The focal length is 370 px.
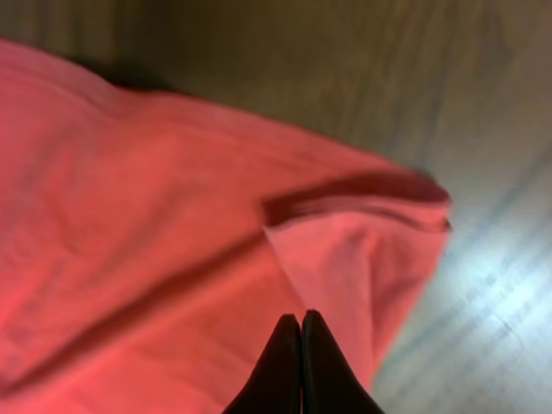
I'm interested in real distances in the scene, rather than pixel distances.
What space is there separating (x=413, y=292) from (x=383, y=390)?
0.069 m

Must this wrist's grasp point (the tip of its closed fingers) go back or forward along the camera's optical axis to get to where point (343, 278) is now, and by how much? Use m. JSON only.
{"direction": "forward", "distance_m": 0.115}

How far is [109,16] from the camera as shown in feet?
0.636

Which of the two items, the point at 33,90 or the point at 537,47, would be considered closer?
the point at 537,47

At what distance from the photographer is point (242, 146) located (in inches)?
7.90

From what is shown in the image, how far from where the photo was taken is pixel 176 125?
20.3 centimetres

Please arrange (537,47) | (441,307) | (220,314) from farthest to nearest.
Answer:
1. (220,314)
2. (441,307)
3. (537,47)

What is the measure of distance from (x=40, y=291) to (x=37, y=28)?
15.5 cm

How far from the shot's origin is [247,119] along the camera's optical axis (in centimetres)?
19.6

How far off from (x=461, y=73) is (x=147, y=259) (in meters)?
0.198

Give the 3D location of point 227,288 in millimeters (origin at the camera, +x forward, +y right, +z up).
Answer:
(223, -29, -48)

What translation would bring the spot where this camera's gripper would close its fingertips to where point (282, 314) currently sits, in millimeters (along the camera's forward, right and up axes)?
(127, -1, -29)

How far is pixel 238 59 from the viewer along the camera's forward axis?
7.47 inches

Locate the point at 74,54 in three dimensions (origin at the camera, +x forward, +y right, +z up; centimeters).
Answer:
(20.2, -10.6, 8.1)

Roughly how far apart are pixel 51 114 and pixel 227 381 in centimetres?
19.0

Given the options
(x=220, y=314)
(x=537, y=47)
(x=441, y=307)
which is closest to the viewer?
(x=537, y=47)

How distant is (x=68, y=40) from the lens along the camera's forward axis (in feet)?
0.658

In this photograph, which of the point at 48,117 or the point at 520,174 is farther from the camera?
the point at 48,117

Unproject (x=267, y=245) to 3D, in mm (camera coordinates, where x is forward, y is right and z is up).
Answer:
(212, -5, -22)

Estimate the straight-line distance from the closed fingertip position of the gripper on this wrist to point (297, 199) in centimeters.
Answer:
11.5

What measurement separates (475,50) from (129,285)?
23.0 centimetres

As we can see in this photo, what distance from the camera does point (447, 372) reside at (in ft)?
0.710

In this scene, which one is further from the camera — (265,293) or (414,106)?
(265,293)

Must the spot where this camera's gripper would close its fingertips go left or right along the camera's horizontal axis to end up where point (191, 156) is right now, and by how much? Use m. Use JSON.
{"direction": "left", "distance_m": 0.051}

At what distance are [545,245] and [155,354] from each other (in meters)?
0.239

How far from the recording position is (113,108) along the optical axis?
0.678 feet

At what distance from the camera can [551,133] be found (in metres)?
0.175
